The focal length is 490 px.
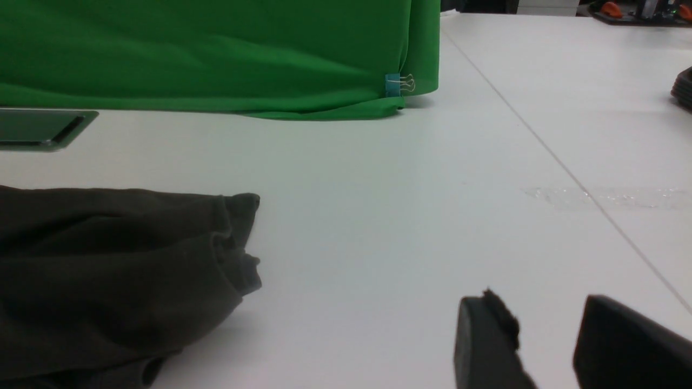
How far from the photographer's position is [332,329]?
0.331m

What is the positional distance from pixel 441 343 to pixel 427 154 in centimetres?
27.6

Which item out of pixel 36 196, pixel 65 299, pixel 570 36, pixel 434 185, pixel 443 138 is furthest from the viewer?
pixel 570 36

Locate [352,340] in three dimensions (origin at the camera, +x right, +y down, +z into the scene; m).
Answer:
(-0.003, 0.090, 0.323)

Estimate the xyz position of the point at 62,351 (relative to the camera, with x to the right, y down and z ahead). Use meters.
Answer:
(-0.174, 0.089, 0.293)

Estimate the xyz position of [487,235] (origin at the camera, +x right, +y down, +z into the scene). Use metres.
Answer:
(0.113, 0.028, 0.421)

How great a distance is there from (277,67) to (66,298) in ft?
1.342

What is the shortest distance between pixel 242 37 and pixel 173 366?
43.0 centimetres

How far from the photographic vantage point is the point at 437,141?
0.580m

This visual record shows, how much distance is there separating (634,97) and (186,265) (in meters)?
0.674

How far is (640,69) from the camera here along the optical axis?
80.9cm

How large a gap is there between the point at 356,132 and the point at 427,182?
142mm

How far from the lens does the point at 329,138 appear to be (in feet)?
1.933

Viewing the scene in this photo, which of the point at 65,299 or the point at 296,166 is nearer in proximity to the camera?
the point at 65,299

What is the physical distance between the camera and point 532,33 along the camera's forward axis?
1.017 metres

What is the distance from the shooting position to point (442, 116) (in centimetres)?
64.4

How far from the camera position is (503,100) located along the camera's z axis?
69.7 cm

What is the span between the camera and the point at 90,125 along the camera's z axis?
23.85 inches

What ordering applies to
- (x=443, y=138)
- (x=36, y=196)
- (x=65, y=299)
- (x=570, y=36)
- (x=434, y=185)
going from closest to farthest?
(x=65, y=299) < (x=36, y=196) < (x=434, y=185) < (x=443, y=138) < (x=570, y=36)

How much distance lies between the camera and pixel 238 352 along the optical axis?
0.314 meters

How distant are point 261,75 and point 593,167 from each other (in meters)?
0.408

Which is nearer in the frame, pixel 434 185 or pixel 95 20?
pixel 434 185

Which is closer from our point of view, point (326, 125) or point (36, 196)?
point (36, 196)
